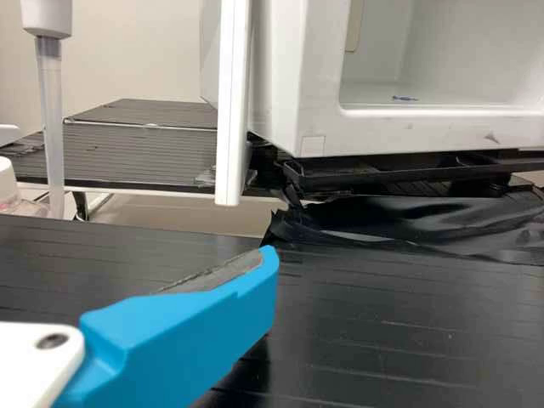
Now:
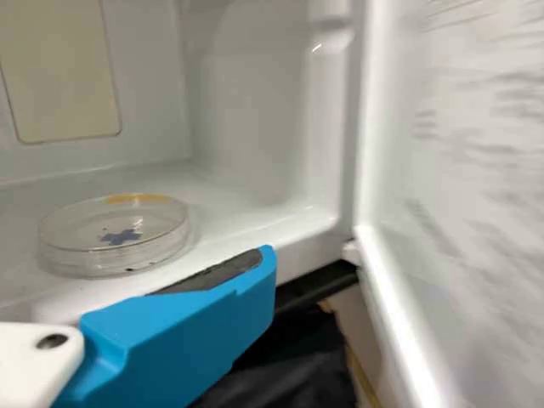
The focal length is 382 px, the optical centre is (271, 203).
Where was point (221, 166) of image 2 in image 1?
[430, 81]
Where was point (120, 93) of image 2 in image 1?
[359, 18]
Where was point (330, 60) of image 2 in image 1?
out of view
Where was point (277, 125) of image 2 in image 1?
[508, 38]
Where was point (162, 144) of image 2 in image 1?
[377, 64]
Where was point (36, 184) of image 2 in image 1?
hidden
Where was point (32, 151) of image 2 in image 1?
hidden
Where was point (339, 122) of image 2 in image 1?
out of view
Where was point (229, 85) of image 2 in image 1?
[459, 12]
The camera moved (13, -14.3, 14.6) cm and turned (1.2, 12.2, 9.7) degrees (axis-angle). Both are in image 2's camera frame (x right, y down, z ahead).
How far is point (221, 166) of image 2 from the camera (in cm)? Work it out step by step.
Match in image 1: (430, 81)
Lens distortion: small
With the camera's turn undone = (430, 81) rotated by (-1.2, -12.2, -9.7) degrees = (321, 79)
Shift in x = 321 - 221 = 100 px
Pixels from centre = 321 - 271 = 50 px
Depth = (focal length · move right - pixels from centre · move ahead) / shift = (382 · 13 - 50 · 14.6) / 100 = (4966 - 730) / 100 = 4236 / 100 = 42.4 cm
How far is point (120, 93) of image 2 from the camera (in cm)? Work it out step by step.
Match in image 1: (359, 18)
Lens distortion: small
With the camera's turn undone = (359, 18) rotated by (-1.2, -12.2, -9.7) degrees = (245, 26)
Shift in x = 245 - 120 = 125 px
Pixels from centre = 245 - 271 = -26 px
Depth = (focal length · move right - pixels from centre · move ahead) / shift = (382 · 13 - (-26) · 14.6) / 125 = (4966 - (-379.6)) / 125 = 5345.6 / 125 = 42.8 cm
